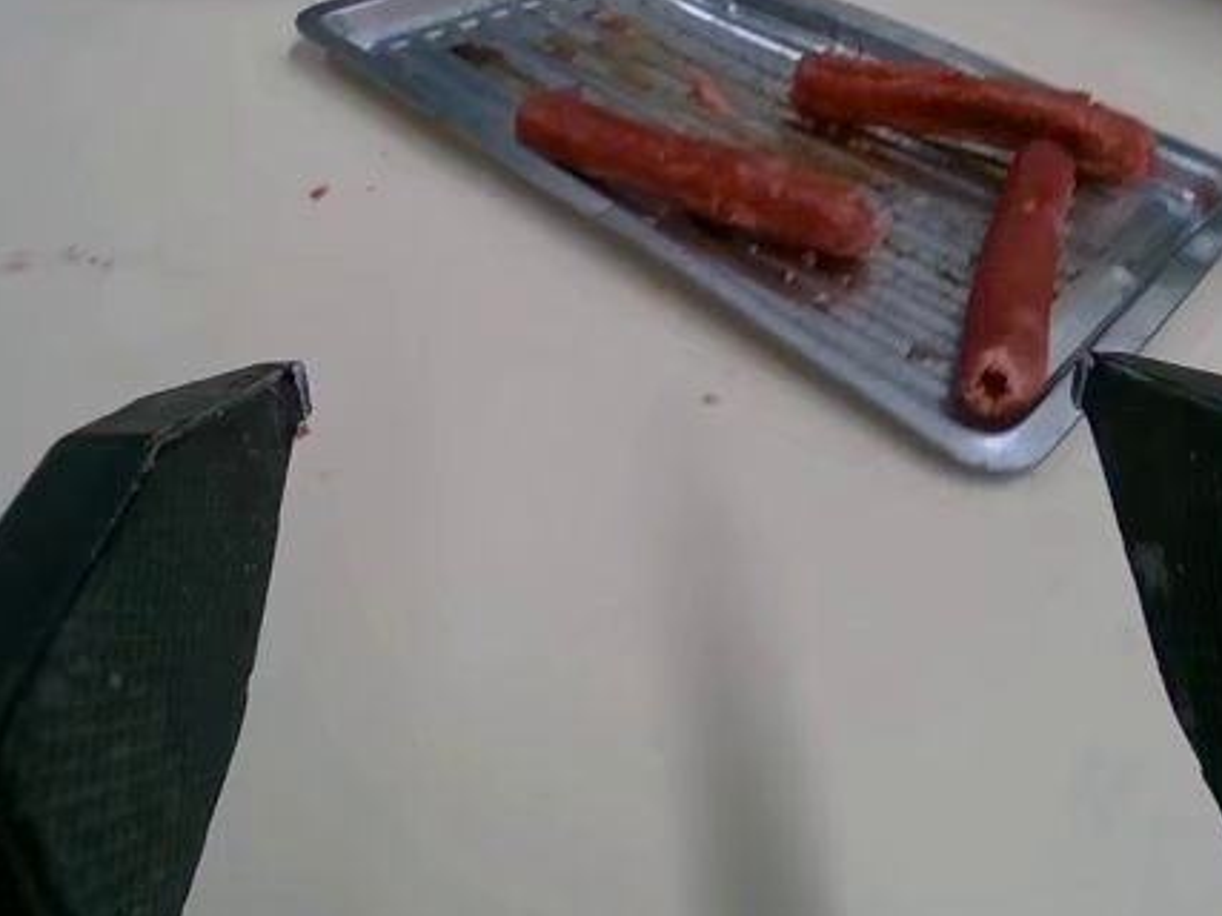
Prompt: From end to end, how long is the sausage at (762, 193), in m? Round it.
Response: 0.09 m

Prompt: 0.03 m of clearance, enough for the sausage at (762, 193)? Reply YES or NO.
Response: YES

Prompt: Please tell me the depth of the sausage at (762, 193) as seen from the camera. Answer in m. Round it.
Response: 0.26 m

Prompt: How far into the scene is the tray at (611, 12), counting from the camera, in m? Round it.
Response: 0.37 m

